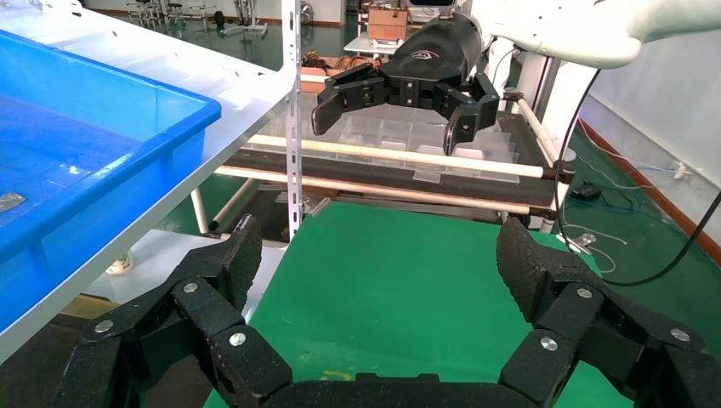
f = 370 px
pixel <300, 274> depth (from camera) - 25 in
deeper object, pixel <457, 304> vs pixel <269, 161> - pixel <269, 161>
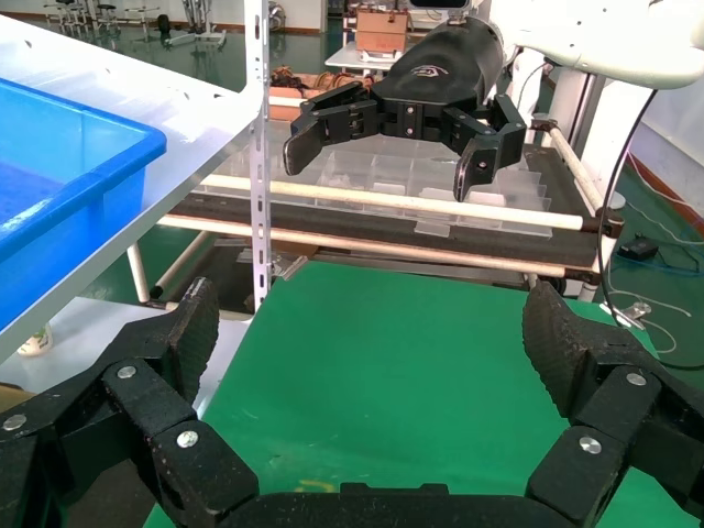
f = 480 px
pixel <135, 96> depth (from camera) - 18 in
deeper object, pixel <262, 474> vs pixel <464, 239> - pixel <464, 239>
